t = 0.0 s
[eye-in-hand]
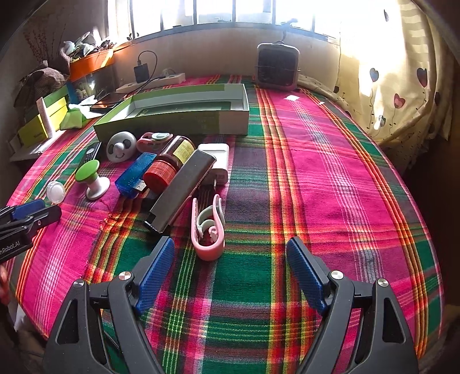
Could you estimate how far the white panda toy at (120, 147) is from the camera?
183 millimeters.
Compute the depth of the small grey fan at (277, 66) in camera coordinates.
354 millimeters.
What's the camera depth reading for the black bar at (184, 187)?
134 millimeters.
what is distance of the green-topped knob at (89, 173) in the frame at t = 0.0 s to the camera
138 millimeters.
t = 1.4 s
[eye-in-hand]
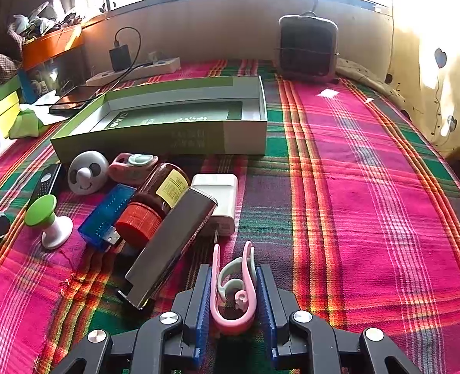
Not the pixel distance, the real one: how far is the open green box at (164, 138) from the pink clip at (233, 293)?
155 millimeters.
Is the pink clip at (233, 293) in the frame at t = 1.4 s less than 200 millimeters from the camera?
Yes.
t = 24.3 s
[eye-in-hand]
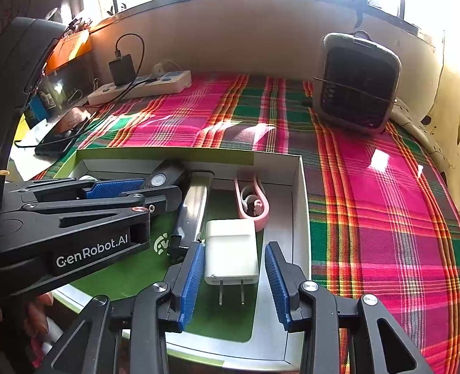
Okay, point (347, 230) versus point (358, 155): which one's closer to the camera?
Point (347, 230).
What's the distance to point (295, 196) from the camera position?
159 millimeters.
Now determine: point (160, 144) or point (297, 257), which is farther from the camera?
Point (160, 144).
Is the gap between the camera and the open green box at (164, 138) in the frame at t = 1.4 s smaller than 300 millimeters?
Yes.
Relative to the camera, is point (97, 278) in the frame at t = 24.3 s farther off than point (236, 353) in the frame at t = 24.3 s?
Yes.
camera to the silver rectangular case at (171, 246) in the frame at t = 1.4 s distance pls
124 millimeters.
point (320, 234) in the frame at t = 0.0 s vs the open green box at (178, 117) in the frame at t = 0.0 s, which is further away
The open green box at (178, 117) in the frame at t = 0.0 s.
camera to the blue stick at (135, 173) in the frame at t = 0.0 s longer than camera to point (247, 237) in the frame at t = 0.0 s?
Yes.
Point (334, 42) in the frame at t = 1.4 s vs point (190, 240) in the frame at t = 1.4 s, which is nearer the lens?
Point (190, 240) in the frame at t = 1.4 s.
